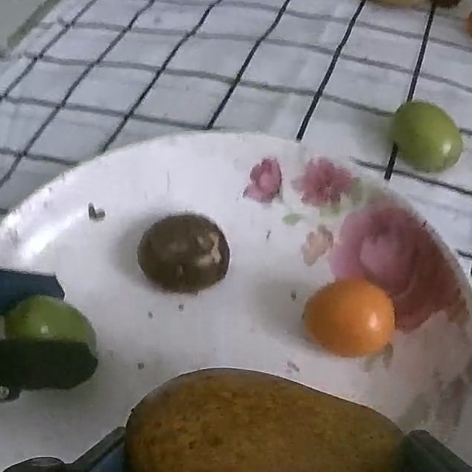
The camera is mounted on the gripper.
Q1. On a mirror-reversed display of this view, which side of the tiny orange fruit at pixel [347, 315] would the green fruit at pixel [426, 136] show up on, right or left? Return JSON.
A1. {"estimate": "left"}

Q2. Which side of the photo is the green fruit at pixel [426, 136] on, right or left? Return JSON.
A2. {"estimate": "right"}

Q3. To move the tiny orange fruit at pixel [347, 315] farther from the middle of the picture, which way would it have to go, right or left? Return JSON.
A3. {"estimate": "right"}

